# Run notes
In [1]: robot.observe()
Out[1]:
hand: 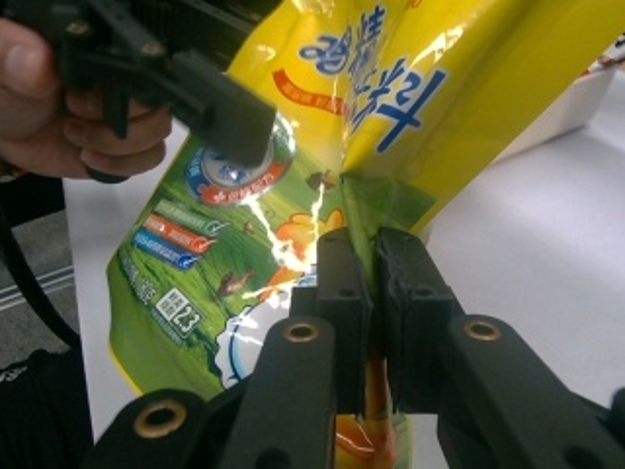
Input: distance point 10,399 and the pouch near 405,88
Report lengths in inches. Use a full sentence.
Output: Going straight from point 10,399 to the pouch near 405,88 covers 13.4 inches.
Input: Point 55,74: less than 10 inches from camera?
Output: Yes
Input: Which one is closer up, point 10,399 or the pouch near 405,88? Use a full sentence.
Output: Of the two, point 10,399 and the pouch near 405,88, the one nearest the camera is the pouch near 405,88.
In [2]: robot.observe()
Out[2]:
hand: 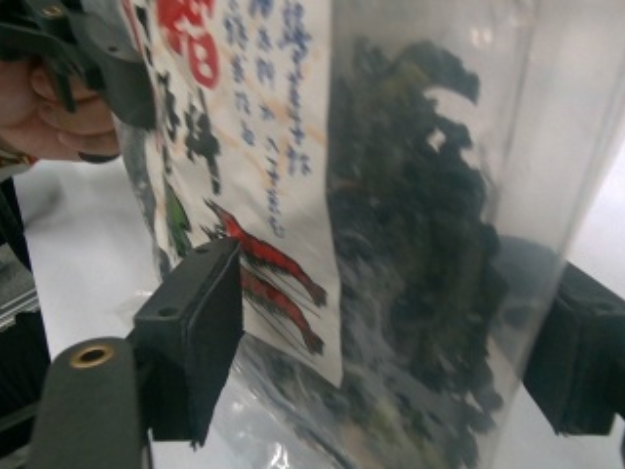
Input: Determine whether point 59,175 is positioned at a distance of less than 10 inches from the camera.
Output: No
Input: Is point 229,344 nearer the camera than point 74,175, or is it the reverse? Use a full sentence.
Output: Point 229,344 and point 74,175 differ in depth, and the closer of them is point 229,344.
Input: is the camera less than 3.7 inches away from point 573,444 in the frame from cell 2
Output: No
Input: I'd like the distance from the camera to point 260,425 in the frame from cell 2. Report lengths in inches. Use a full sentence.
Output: The range from the camera to point 260,425 in the frame from cell 2 is 6.5 inches.
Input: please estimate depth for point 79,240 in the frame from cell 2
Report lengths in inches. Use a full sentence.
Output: Relative to the camera, point 79,240 in the frame from cell 2 sits at a depth of 11.1 inches.
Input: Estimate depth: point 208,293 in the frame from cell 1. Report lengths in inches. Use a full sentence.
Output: Point 208,293 in the frame from cell 1 has a depth from the camera of 5.3 inches.
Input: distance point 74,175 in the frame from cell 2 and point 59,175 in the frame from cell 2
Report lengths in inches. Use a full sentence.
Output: Point 59,175 in the frame from cell 2 lies at a distance from point 74,175 in the frame from cell 2 of about 0.7 inches.
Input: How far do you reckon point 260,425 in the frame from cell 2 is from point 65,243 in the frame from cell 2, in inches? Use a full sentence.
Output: The real-world distance between point 260,425 in the frame from cell 2 and point 65,243 in the frame from cell 2 is approximately 7.7 inches.
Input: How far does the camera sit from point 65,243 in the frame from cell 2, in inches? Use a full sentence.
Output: Along the camera's viewing axis, point 65,243 in the frame from cell 2 is 11.1 inches out.
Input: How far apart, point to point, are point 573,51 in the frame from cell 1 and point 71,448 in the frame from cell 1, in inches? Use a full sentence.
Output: The distance separating point 573,51 in the frame from cell 1 and point 71,448 in the frame from cell 1 is roughly 13.1 inches.
